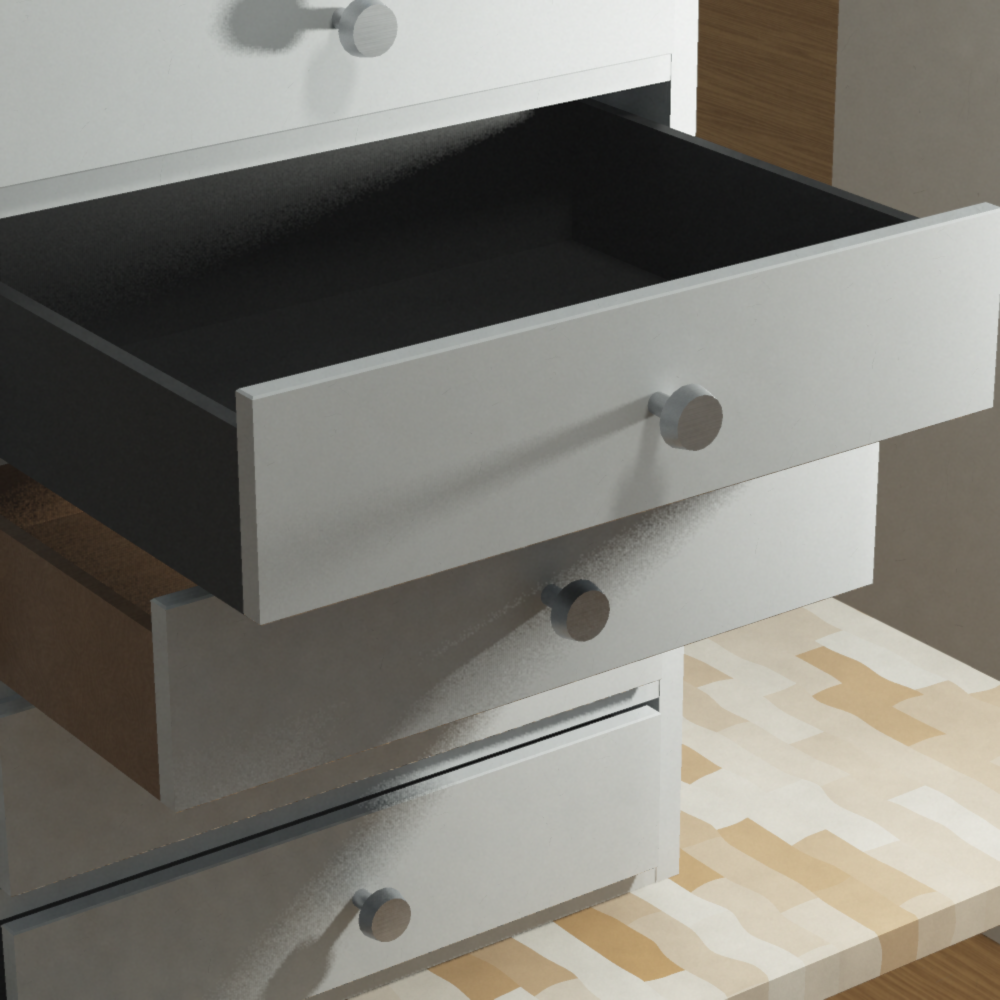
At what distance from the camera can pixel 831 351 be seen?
137.5 cm

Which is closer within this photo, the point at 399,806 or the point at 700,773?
the point at 399,806

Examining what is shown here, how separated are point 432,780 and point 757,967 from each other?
0.668 ft

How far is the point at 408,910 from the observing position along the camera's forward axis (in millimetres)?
1614

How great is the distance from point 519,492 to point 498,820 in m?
0.412

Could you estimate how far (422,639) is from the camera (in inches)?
54.59

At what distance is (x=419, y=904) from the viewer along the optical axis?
65.18 inches

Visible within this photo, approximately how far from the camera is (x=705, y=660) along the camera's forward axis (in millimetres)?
2032

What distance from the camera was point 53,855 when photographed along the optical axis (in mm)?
1505

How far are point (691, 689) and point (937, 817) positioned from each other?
0.212m

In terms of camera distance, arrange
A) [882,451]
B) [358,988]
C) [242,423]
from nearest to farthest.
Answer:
[242,423]
[358,988]
[882,451]

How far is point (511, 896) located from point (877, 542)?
1.611 m

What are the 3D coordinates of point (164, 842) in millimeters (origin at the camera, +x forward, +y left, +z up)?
(1543, 161, -164)

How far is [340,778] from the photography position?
5.237 ft

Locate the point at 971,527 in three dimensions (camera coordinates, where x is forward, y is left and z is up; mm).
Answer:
(3130, -459, -27)

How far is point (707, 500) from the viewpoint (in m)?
1.462

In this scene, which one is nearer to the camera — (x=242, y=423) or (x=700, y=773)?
(x=242, y=423)

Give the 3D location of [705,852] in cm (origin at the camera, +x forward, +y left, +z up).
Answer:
(180.4, -11.5, -19.8)

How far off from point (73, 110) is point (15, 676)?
255 mm

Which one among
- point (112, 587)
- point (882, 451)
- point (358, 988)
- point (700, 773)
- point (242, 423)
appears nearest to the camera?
point (242, 423)

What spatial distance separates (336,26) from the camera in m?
1.449

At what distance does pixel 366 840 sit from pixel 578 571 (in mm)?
258

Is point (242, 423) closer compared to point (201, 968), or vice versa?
point (242, 423)
